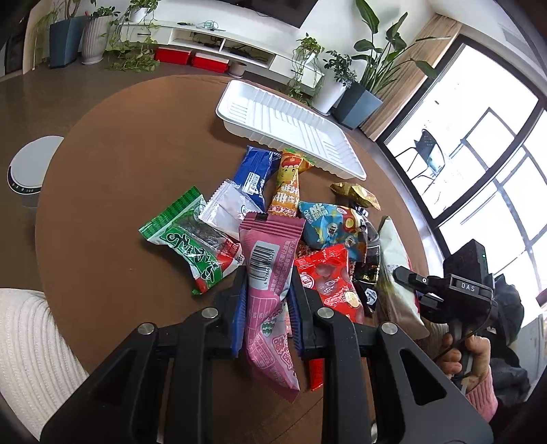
**Where in the image do you see the round brown desk, and how far from the camera (in cm)?**
column 112, row 191, 15.4 cm

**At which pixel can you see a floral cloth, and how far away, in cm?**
no floral cloth in this image

**What distance separates the white ribbed plastic tray @ column 286, row 126 from the camera?**
36.5 cm

